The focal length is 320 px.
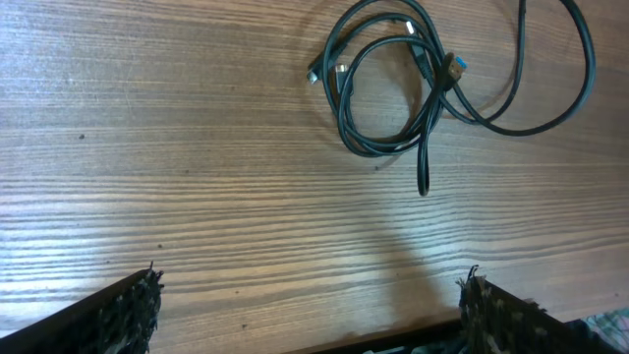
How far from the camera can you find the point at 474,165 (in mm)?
369

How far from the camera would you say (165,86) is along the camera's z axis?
247 millimetres

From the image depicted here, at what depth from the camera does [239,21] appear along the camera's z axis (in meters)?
0.249

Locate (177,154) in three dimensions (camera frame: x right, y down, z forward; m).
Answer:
(-0.115, -0.019, 0.265)

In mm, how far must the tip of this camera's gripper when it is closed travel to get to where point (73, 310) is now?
58

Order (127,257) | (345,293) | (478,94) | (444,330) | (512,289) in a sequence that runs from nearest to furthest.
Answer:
(127,257), (478,94), (345,293), (444,330), (512,289)

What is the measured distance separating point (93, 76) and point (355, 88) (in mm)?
209

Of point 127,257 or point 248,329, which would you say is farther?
point 248,329

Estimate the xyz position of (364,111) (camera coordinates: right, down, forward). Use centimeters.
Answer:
(4.7, -6.3, 30.5)

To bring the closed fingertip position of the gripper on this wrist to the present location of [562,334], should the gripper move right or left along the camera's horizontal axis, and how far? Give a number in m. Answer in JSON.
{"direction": "right", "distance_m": 0.049}

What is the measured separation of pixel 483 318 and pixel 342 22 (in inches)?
9.78

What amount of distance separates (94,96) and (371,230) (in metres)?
0.280

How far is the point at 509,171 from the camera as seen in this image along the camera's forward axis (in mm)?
388

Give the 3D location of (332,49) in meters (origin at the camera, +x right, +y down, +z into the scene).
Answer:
(0.015, -0.111, 0.275)

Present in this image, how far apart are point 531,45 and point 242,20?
30.6 centimetres

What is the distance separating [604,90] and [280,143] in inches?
16.43

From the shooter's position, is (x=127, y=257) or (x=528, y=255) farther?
(x=528, y=255)

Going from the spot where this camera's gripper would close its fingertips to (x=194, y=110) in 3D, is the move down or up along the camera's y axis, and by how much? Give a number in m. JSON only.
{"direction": "up", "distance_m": 0.088}

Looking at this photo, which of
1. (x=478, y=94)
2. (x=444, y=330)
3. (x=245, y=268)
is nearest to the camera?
(x=245, y=268)

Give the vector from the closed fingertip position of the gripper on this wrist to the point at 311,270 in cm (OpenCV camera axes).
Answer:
(-0.4, 6.6, 24.8)

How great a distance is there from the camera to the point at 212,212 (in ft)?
0.951

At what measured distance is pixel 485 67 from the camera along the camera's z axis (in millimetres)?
332

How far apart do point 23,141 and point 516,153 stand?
0.482 m

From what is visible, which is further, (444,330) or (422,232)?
(444,330)

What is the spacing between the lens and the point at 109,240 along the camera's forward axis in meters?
0.270

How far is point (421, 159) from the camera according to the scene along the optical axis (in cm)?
31.8

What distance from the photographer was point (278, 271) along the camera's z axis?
0.331m
